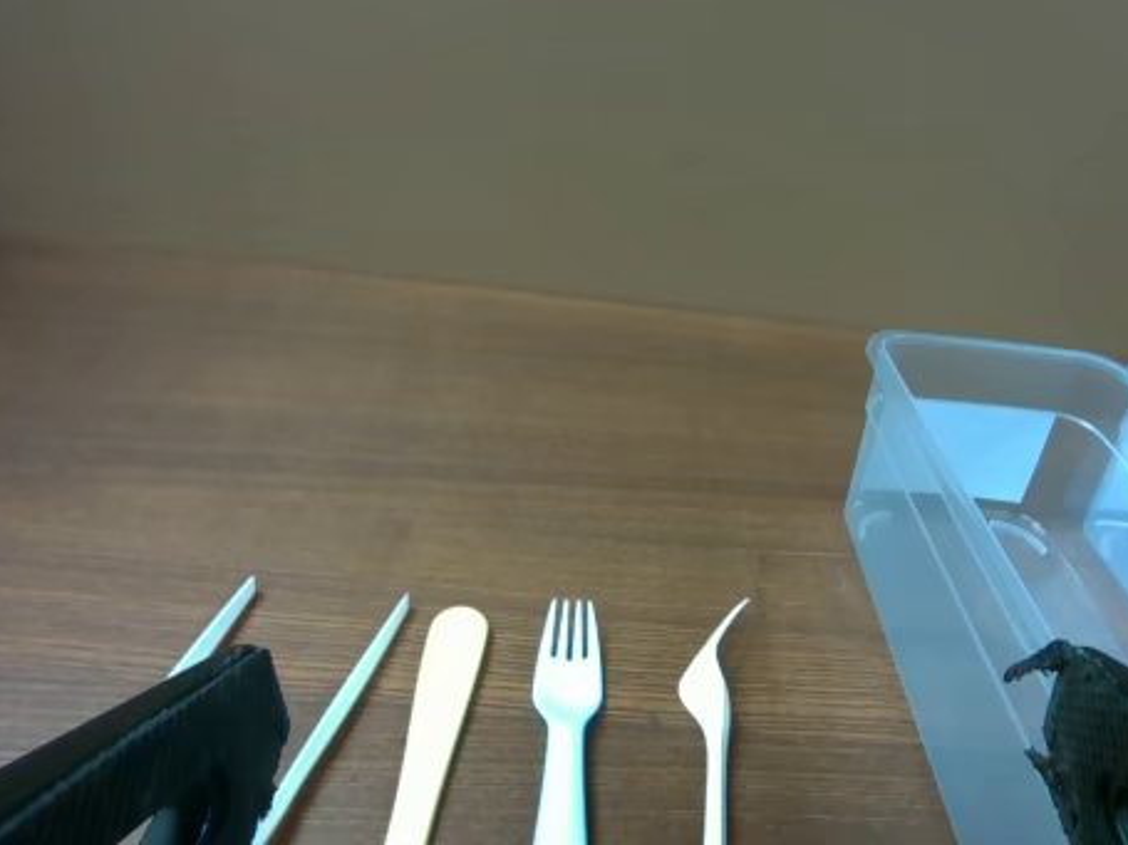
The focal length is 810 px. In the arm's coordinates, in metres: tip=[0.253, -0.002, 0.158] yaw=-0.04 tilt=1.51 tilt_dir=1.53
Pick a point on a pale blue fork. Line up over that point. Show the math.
Pale blue fork: at (564, 695)
Spot straight below the gripper: below the picture
Gap right in the picture ≈ -0.016 m
Gap up in the picture ≈ 0.138 m
Picture right, in the arm's axes = (cos(yaw), sin(yaw)) = (cos(-0.04), sin(-0.04)) = (0.999, -0.040)
Picture up, in the arm's axes = (-sin(yaw), cos(yaw)) = (0.040, 0.999)
Move = gap right * picture right + gap up * picture up = -0.016 * (0.999, -0.040) + 0.138 * (0.040, 0.999) = (-0.010, 0.139) m
Goal = tip + move = (0.253, -0.002) + (-0.010, 0.139) = (0.243, 0.137) m
Distance to move = sqrt((-0.010)^2 + 0.139^2) = 0.139 m
Already lined up (within 0.02 m)? 0.139 >= 0.02, so no
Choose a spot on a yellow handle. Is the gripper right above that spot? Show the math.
Yellow handle: at (442, 712)
Spot straight below the gripper: below the picture
Gap right in the picture ≈ -0.057 m
Gap up in the picture ≈ 0.127 m
Picture right, in the arm's axes = (cos(yaw), sin(yaw)) = (cos(-0.04), sin(-0.04)) = (0.999, -0.040)
Picture up, in the arm's axes = (-sin(yaw), cos(yaw)) = (0.040, 0.999)
Move = gap right * picture right + gap up * picture up = -0.057 * (0.999, -0.040) + 0.127 * (0.040, 0.999) = (-0.052, 0.129) m
Goal = tip + move = (0.253, -0.002) + (-0.052, 0.129) = (0.201, 0.127) m
Distance to move = sqrt((-0.052)^2 + 0.129^2) = 0.139 m
Lined up (within 0.02 m)? 0.139 >= 0.02, so no
